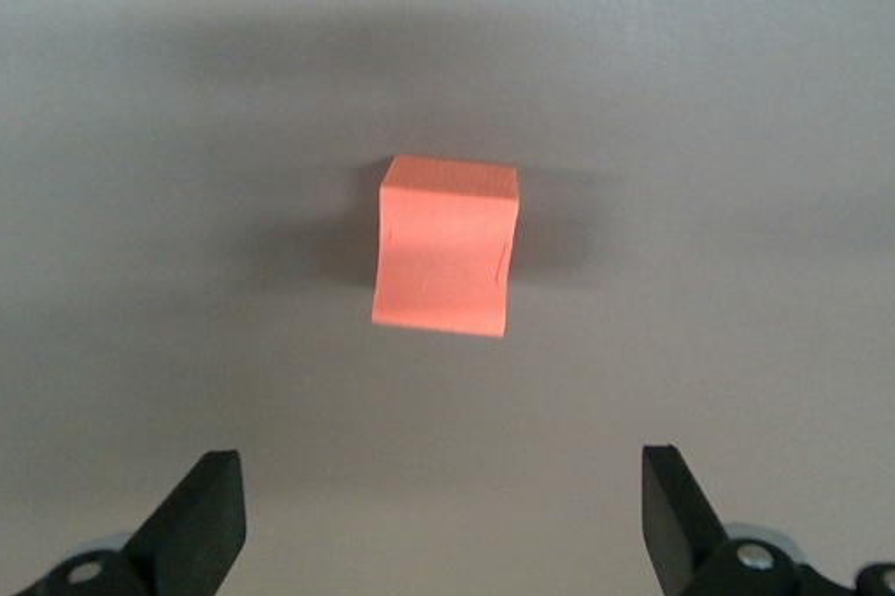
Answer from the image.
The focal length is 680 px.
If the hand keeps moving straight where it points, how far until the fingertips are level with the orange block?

13.3 centimeters.

